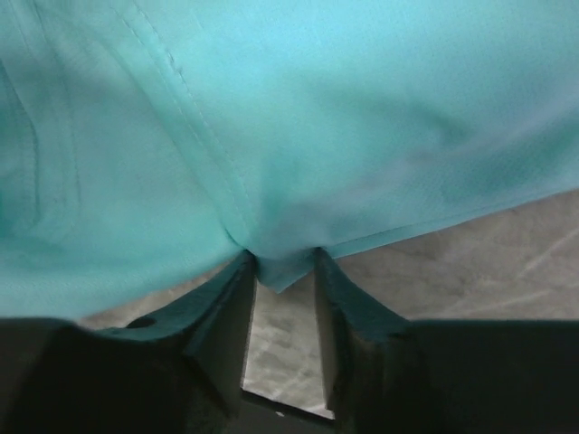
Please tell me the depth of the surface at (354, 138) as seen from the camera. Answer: Around 4.8 inches.
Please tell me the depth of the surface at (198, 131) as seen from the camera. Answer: Around 5.0 inches.
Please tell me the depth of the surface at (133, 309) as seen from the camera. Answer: Around 7.0 inches.
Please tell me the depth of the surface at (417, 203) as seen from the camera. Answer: Around 5.2 inches.
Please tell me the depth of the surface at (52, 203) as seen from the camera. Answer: Around 5.8 inches.
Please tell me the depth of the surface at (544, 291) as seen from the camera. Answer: Around 5.6 inches.
